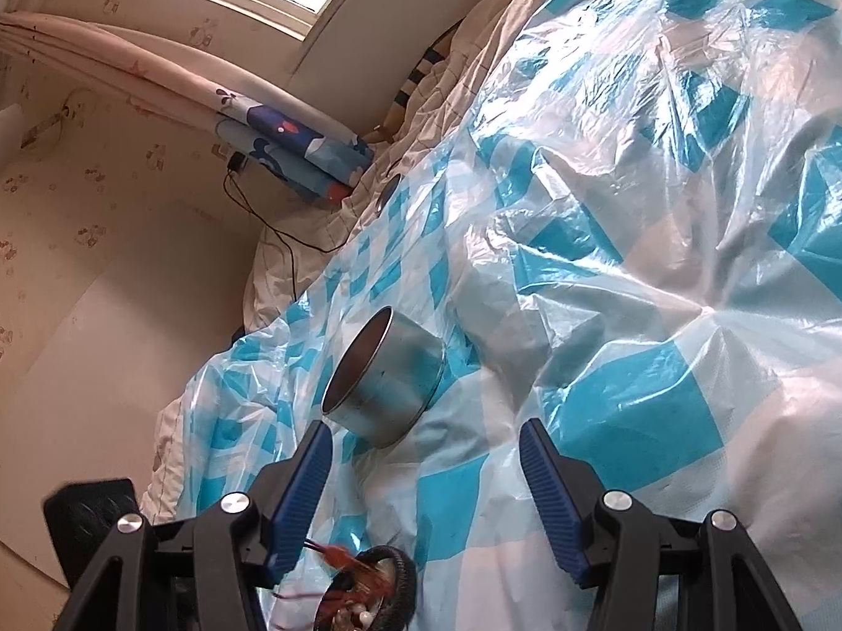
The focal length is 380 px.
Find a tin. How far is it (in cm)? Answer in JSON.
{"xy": [384, 377], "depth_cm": 24.4}
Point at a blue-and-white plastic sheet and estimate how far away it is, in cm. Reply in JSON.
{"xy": [640, 290], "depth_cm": 14.0}
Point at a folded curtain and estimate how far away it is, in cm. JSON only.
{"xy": [276, 136], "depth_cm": 85.9}
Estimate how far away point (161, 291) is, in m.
0.991
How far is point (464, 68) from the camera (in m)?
0.699
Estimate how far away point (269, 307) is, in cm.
86.5
